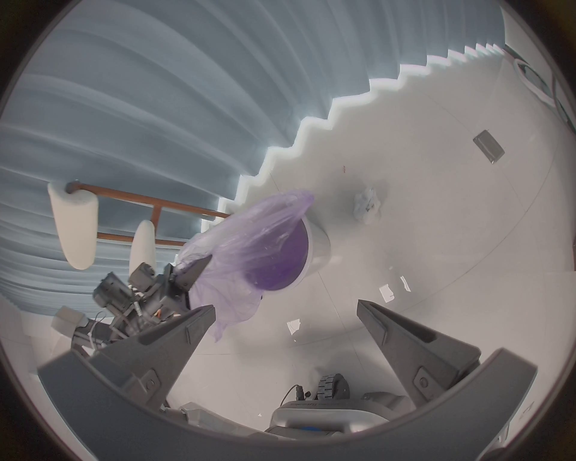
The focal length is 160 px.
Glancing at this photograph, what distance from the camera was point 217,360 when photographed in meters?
0.640

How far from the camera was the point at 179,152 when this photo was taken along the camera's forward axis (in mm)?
476

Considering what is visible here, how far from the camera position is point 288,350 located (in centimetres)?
49.5

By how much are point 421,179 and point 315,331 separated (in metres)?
0.618

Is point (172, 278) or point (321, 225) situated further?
point (321, 225)

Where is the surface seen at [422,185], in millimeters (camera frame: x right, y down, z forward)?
(439, -150, 396)

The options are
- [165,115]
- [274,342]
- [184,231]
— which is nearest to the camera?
[165,115]

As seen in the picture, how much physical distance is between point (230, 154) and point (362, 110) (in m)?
0.584

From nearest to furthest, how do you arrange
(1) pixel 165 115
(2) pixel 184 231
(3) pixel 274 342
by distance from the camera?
(1) pixel 165 115, (3) pixel 274 342, (2) pixel 184 231

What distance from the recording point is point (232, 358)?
595 millimetres

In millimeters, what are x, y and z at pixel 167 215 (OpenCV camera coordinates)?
(-612, -81, 673)

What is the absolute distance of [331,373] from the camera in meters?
0.413

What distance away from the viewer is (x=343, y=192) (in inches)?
20.68

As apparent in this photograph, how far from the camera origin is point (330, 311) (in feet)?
1.532

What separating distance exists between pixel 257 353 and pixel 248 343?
5.8 centimetres

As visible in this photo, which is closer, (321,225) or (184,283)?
(184,283)

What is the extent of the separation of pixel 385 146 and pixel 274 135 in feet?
1.423

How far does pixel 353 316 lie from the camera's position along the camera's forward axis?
43.1cm

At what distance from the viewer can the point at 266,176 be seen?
0.690 meters

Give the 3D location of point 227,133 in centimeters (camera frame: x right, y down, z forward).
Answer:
(-22.6, -37.4, 51.1)

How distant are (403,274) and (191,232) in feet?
3.413

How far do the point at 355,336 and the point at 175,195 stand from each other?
848 millimetres
